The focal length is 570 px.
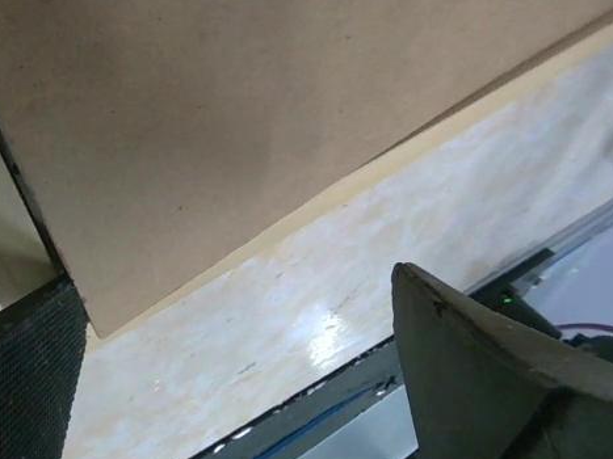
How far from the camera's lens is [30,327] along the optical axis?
0.100 m

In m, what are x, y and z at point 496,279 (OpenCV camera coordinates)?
(0.169, 0.045, 0.535)

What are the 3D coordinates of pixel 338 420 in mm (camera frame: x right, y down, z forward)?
(24, 159, 485)

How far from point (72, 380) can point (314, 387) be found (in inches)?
11.39

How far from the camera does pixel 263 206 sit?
0.183 m

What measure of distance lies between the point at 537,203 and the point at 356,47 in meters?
0.337

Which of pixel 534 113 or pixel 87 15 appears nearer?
pixel 87 15

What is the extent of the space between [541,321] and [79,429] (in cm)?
43.0

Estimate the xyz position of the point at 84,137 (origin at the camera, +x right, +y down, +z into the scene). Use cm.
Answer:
(-4.8, -2.0, 11.7)

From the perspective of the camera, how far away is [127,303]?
0.166 m

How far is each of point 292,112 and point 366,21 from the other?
32mm

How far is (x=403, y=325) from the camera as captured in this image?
141 mm

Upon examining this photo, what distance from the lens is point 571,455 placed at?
0.073 meters

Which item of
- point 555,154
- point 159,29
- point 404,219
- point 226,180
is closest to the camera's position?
point 159,29

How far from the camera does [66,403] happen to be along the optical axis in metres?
0.122

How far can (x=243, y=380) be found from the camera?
0.305 m

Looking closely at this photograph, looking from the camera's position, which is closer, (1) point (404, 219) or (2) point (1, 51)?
(2) point (1, 51)

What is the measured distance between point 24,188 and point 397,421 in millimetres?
632

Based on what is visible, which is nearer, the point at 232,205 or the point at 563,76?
the point at 232,205

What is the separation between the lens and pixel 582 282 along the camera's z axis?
83.0cm

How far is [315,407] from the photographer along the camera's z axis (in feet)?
1.404

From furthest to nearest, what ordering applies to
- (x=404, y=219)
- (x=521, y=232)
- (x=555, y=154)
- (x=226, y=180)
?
(x=521, y=232)
(x=555, y=154)
(x=404, y=219)
(x=226, y=180)

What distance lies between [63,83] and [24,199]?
0.095 ft
